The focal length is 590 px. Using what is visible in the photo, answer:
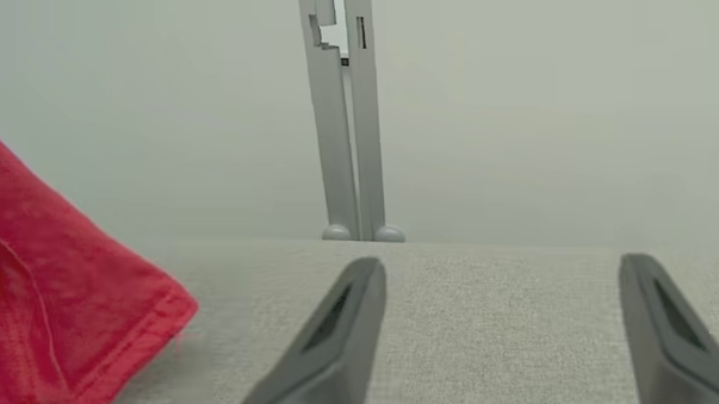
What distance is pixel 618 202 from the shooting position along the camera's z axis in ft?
2.302

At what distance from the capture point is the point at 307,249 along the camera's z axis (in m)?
0.468

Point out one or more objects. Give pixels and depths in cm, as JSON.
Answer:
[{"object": "grey vertical post", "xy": [359, 86], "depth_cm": 72.6}]

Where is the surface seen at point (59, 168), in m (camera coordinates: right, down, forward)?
(-0.390, -0.042, 0.868)

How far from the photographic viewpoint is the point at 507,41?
2.170 ft

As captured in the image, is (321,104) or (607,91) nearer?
(607,91)

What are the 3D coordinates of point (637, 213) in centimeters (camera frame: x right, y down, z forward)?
(35.3, 1.5, 70.2)

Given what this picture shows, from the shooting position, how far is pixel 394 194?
2.536 ft

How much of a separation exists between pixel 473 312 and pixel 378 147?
41.7 cm

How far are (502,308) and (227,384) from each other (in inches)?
6.48

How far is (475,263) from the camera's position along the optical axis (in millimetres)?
424

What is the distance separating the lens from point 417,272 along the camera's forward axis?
419 millimetres

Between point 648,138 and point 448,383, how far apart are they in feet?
1.642

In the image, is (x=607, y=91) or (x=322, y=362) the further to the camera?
(x=607, y=91)

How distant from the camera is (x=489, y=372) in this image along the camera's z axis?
0.306 meters

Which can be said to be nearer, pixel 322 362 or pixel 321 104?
pixel 322 362

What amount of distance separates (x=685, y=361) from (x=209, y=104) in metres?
0.755

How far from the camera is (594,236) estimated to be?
0.725 m
